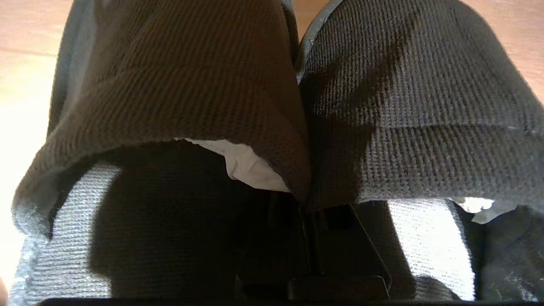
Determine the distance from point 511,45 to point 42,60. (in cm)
54.7 centimetres

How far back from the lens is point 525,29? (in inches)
13.4 inches

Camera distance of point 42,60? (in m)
0.284 metres

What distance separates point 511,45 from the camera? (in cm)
34.5 centimetres

